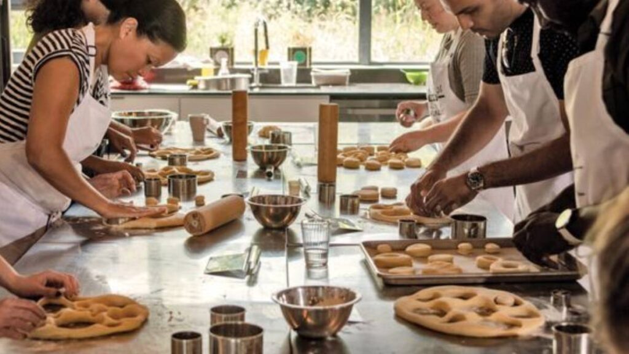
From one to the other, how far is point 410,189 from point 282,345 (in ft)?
5.49

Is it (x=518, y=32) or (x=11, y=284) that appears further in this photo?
(x=518, y=32)

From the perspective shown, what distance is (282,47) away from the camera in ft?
24.0

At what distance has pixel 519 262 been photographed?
2512 mm

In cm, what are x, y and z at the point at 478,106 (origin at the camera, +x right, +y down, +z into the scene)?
(60, -26, 357)

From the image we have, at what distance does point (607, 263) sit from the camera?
0.85 metres

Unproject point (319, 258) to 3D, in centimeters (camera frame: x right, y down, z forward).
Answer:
(1, 21, 247)

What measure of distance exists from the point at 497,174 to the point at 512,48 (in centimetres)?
52

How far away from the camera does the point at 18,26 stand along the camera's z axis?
703 centimetres

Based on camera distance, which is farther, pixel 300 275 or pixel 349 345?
pixel 300 275

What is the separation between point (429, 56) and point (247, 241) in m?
4.82

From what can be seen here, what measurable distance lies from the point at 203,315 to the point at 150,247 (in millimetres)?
686

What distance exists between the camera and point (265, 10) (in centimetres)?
721

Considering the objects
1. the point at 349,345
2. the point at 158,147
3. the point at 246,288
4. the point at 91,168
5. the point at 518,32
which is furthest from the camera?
the point at 158,147

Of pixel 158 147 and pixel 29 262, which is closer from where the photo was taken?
pixel 29 262

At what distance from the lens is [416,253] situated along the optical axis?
2.61 m

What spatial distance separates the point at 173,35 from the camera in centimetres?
314

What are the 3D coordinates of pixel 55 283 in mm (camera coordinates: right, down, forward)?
(-580, 237, 2186)

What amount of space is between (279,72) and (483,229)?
455 cm

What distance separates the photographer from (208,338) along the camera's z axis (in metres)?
1.93

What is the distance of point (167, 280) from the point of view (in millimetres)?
2396

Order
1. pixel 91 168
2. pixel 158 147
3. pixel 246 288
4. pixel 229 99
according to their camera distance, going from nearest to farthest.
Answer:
1. pixel 246 288
2. pixel 91 168
3. pixel 158 147
4. pixel 229 99

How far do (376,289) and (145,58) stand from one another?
1286mm
